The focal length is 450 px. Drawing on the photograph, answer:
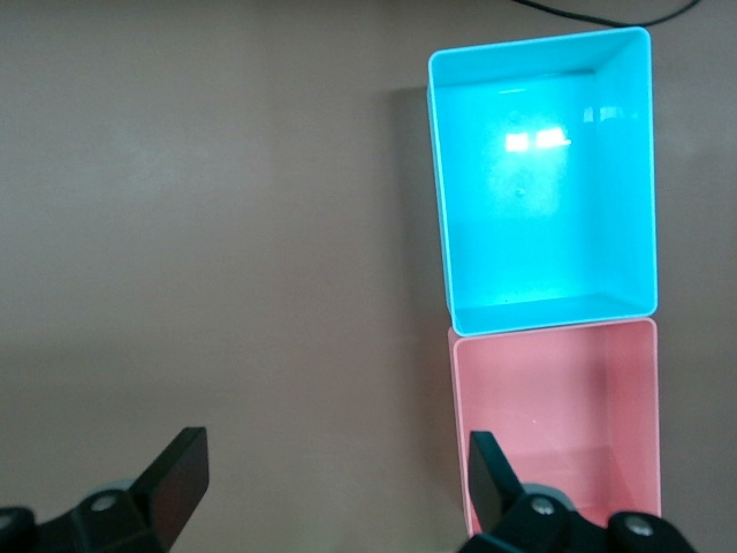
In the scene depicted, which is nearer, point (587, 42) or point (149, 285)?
point (587, 42)

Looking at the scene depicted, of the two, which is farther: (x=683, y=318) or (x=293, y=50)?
(x=683, y=318)

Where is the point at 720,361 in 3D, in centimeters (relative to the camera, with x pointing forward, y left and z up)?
(62.5, -49.4, -11.7)

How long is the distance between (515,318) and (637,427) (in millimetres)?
230

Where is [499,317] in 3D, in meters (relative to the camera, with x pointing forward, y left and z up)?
(0.565, -0.162, -0.049)

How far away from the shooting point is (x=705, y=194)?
1.956 ft

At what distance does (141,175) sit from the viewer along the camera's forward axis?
59.9cm

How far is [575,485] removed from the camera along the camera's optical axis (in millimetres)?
654

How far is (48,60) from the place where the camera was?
22.83 inches

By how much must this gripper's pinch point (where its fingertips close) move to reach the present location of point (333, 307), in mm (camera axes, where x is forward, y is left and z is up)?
(457, 42, 20)

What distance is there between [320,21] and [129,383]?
1.846ft

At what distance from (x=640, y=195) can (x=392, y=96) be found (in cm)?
32.8

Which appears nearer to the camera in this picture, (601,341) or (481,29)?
(481,29)

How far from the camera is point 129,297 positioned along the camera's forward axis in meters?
0.620

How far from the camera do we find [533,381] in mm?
633

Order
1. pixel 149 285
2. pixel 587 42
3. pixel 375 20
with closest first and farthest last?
pixel 587 42
pixel 375 20
pixel 149 285

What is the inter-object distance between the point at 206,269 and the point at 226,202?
96mm

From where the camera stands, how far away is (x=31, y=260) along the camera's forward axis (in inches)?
24.16

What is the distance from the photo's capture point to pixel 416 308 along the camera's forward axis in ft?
2.034

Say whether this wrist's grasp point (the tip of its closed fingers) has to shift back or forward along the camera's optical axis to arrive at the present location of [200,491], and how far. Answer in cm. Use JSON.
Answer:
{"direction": "back", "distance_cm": 2.1}

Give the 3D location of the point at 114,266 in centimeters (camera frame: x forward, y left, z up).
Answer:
(61.5, 35.7, 1.6)

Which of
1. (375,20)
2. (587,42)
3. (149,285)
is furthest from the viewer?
(149,285)

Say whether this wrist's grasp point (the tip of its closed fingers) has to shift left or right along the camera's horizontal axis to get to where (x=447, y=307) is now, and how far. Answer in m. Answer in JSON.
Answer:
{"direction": "right", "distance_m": 0.116}

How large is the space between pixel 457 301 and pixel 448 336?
51 millimetres

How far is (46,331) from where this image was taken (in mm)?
626

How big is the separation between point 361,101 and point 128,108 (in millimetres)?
310

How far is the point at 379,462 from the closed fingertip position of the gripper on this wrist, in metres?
0.529
